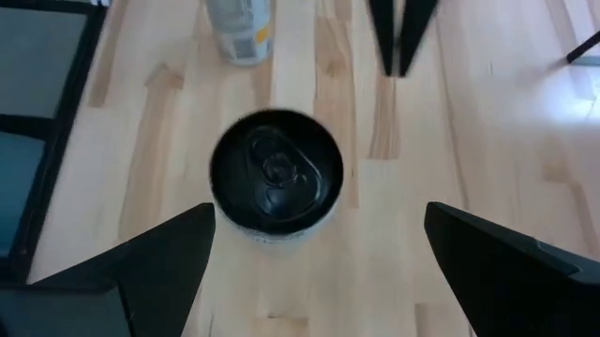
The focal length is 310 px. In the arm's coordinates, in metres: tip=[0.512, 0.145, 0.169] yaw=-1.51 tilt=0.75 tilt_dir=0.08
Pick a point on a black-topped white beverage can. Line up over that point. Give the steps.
Black-topped white beverage can: at (277, 178)
Where the gripper would land: (326, 223)
Gap right in the picture ≈ -0.020 m
Gap up in the picture ≈ 0.019 m
Picture right, in the arm's axes = (cos(yaw), sin(yaw)) = (cos(-1.51), sin(-1.51)) = (0.061, -0.998)
Picture up, in the arm's axes = (-sin(yaw), cos(yaw)) = (0.998, 0.061)
Move = gap right · picture right + gap up · picture up = -0.020 · (0.061, -0.998) + 0.019 · (0.998, 0.061) = (0.018, 0.021) m
New position = tip + move = (0.512, 0.145) + (0.018, 0.021) = (0.530, 0.166) m
Length of the move = √(0.018² + 0.021²) = 0.028 m
Lined up to begin with (within 0.02 m)? 0.028 ≥ 0.02, so no
